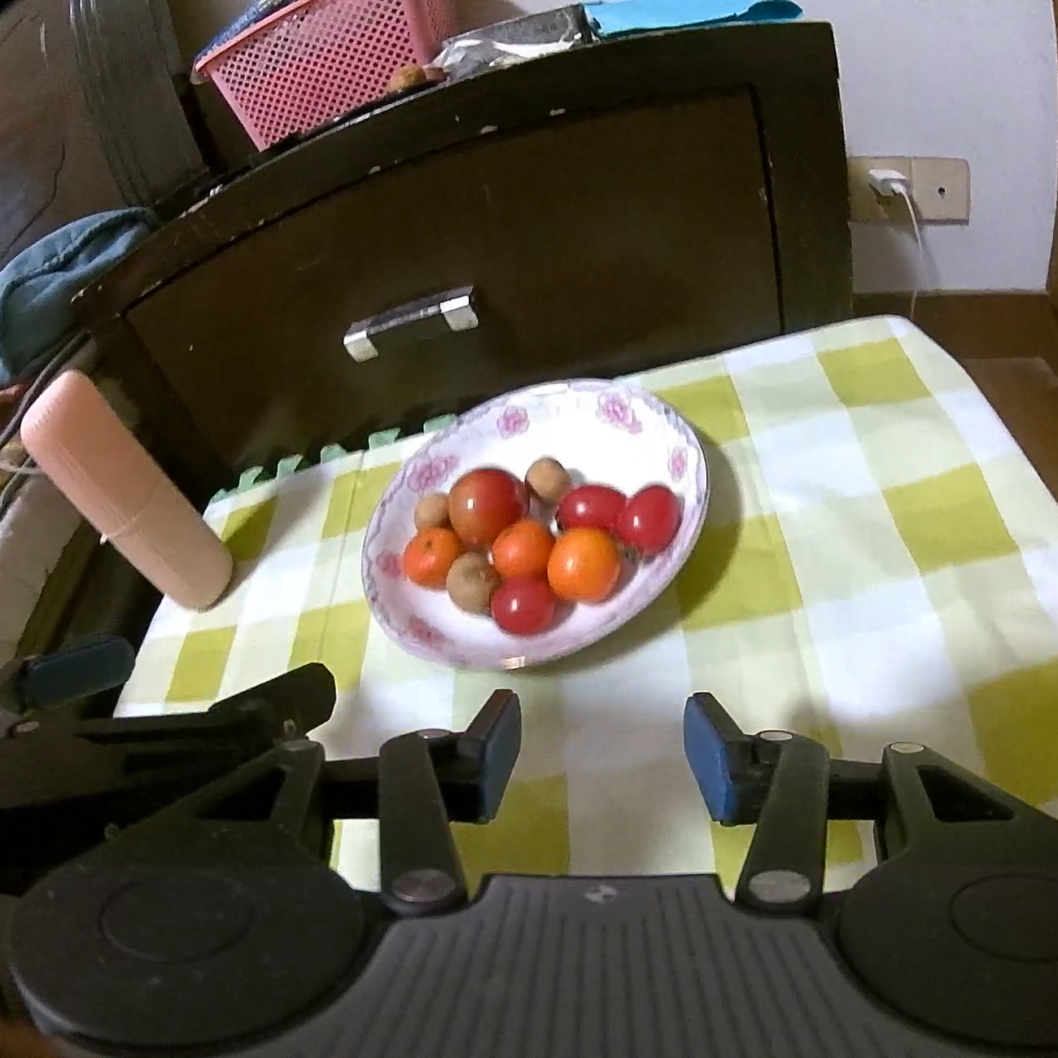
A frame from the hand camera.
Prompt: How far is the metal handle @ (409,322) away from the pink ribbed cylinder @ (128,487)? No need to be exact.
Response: 20 cm

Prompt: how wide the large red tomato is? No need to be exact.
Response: 4 cm

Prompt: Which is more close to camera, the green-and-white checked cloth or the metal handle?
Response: the green-and-white checked cloth

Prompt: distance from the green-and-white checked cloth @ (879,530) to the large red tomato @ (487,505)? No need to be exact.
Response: 19 cm

